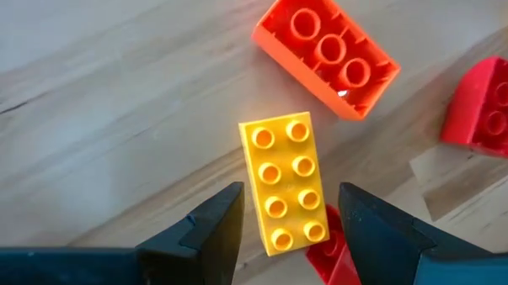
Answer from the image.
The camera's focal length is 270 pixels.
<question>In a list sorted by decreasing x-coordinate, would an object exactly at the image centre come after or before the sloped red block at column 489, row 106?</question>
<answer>after</answer>
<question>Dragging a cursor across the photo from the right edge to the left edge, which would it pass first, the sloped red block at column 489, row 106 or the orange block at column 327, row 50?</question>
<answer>the sloped red block</answer>
